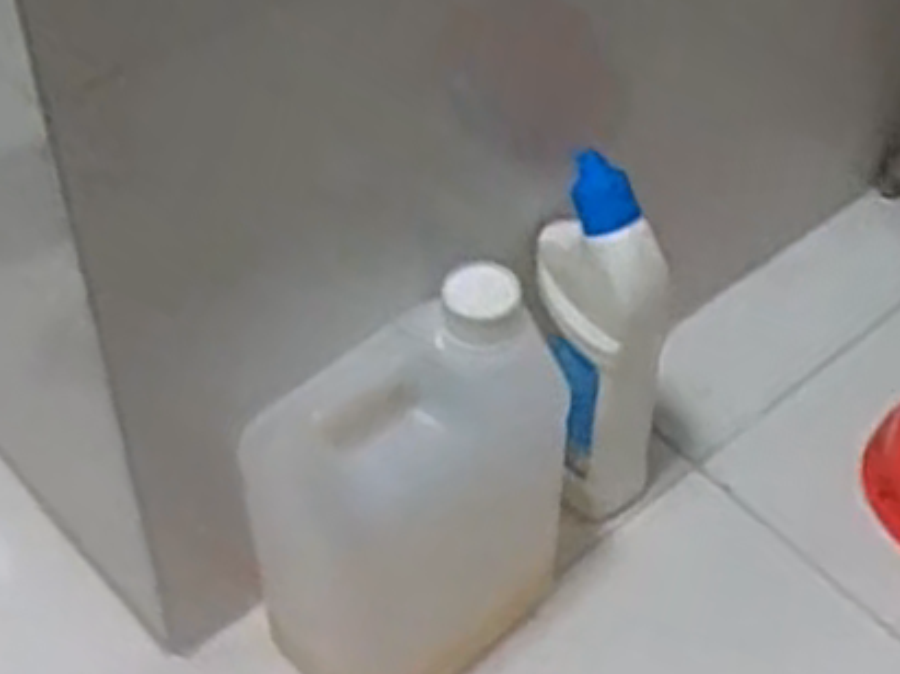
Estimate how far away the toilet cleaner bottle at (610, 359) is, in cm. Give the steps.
Edges: (580, 150), (629, 507)
True size ≈ 19.7 cm
Size in the image = √((629 - 580)² + (507 - 150)²) = 360 px
Focal length ≈ 1600 px
Depth = focal length × true size / size in the image = 1600 × 19.7 / 360 = 87.6 cm
